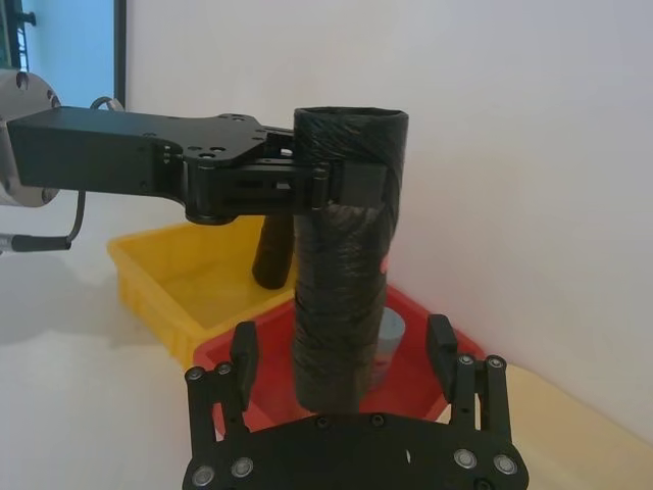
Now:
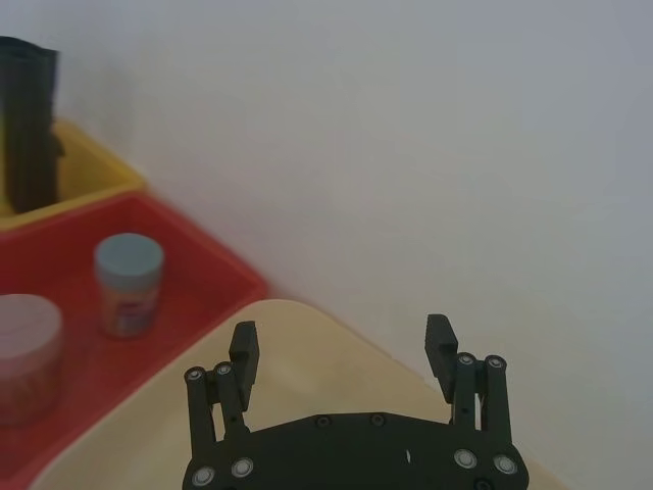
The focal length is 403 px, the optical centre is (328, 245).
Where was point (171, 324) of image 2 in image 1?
[396, 384]
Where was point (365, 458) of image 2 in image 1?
on the gripper
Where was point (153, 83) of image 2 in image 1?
hidden
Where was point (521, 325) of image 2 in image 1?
out of view
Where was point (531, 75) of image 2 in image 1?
out of view
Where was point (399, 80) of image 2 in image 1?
[629, 184]
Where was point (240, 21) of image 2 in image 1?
[472, 141]
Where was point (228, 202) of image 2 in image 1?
[442, 280]
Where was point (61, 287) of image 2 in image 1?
hidden
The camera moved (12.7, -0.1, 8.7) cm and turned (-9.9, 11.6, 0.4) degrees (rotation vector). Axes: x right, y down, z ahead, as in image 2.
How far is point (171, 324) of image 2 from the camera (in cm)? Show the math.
Match in image 1: (396, 384)
Lens distortion: small
Corrected for the turn = (396, 384) rotated by (9.9, -11.6, -0.4) degrees = (313, 308)
Shift in x = 313 − 171 = 142 px
Pixels from centre = 313 − 328 = -15 px
Depth = (focal length × move right − pixels from centre × move ahead) / shift = (403 × 12.7 − (-15) × 8.7) / 142 = (5118.1 − (-130.5)) / 142 = 5248.6 / 142 = 37.0 cm
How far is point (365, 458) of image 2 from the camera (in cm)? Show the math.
Match in image 1: it moves with the camera, so can't triangulate
Depth ≈ 10.0 cm
